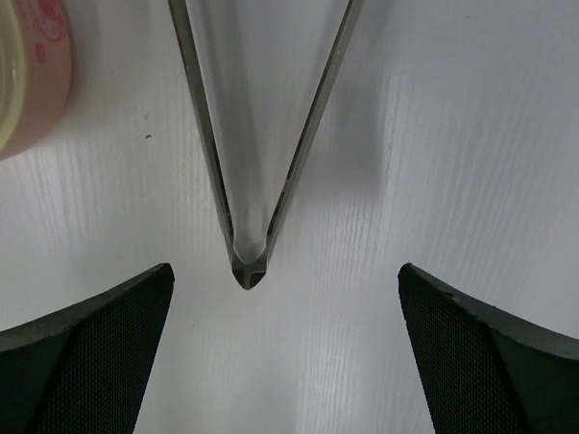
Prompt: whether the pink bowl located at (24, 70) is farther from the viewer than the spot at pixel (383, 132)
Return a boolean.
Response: False

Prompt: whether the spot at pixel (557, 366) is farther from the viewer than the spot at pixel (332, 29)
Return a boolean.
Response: False

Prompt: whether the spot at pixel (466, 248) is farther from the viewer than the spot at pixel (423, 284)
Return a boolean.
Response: True

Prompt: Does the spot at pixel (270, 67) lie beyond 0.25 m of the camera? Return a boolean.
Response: False

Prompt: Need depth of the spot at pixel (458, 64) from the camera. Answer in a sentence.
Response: Along the camera's viewing axis, the spot at pixel (458, 64) is 0.176 m out.

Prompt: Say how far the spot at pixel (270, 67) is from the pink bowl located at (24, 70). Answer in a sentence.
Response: Going straight from the spot at pixel (270, 67) to the pink bowl located at (24, 70) covers 0.100 m.

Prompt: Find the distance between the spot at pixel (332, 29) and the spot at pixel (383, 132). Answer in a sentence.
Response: The spot at pixel (332, 29) and the spot at pixel (383, 132) sit about 0.054 m from each other.

